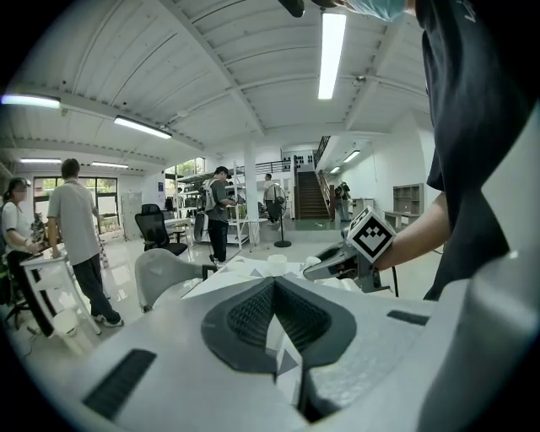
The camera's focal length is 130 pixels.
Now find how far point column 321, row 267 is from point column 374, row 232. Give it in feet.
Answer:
about 0.4 ft
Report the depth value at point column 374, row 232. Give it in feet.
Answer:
about 0.6 ft
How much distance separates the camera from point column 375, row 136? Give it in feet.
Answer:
about 9.1 ft
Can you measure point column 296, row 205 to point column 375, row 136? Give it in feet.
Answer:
about 11.5 ft
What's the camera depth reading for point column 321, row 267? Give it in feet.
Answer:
about 0.8 ft
